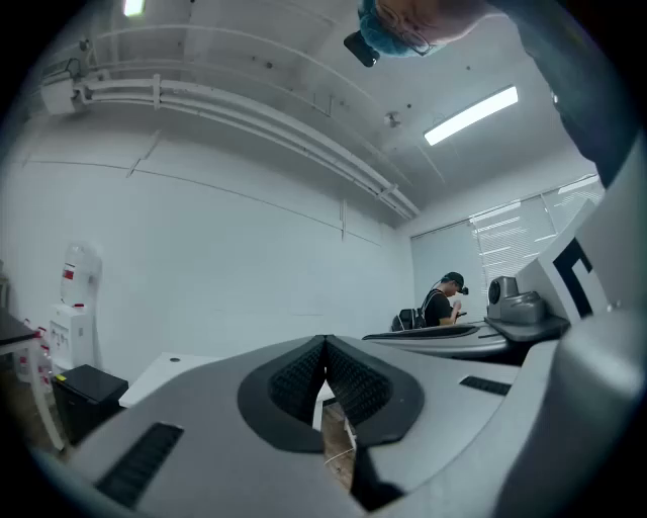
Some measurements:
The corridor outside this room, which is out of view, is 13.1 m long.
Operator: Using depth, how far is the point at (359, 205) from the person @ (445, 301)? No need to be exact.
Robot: approx. 1.7 m
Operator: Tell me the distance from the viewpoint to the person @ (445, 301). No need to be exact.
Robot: approx. 1.1 m
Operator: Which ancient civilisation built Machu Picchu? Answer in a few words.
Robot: The Inca civilisation
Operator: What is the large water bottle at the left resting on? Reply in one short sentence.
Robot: The large water bottle is on top of the white dispenser.
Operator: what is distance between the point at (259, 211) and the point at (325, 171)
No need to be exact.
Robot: approx. 1.2 m
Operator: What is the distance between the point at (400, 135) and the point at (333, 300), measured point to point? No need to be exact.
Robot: approx. 2.6 m
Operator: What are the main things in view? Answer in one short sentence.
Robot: There are two people, grey and black equipment, white pipes, ceiling lights, window blinds, a water dispenser and a black box.
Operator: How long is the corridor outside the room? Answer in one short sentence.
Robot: The corridor outside the room is 13.1 m long.
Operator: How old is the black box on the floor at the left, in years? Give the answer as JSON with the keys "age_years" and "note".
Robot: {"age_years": null, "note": "The age of the black box can't be told from the photo."}
